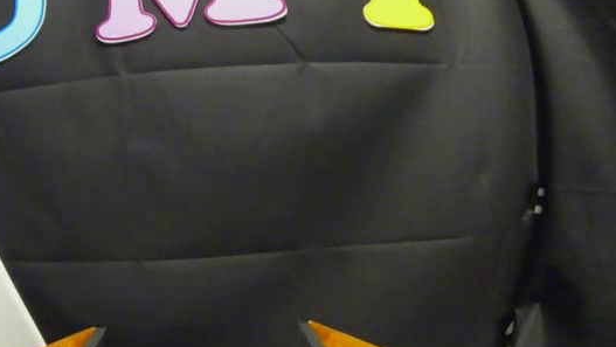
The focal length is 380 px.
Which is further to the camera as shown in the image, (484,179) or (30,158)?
(484,179)

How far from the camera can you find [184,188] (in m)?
0.66

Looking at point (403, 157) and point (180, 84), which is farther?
point (403, 157)

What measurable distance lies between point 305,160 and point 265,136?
88 mm

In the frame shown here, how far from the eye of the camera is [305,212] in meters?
0.70

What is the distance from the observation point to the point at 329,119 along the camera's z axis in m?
0.70

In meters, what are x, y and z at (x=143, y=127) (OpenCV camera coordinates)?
(-0.292, -0.097, 0.638)

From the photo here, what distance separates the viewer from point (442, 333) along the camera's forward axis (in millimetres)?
794

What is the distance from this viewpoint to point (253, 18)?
66.5cm

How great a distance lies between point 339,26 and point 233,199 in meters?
0.43

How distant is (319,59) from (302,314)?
56.2 cm

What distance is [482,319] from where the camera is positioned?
821 millimetres

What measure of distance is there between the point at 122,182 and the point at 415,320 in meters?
0.69

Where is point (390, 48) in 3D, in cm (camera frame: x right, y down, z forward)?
(17.8, -28.0, 72.2)

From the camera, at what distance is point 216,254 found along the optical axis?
672mm

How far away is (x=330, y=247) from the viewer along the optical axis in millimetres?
715

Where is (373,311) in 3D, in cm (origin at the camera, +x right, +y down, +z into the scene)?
(15.0, 32.0, 74.4)

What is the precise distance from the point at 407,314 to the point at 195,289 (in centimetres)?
45.3

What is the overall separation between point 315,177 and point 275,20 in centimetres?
34.5

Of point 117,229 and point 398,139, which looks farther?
point 398,139

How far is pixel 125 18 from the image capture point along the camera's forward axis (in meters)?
0.62
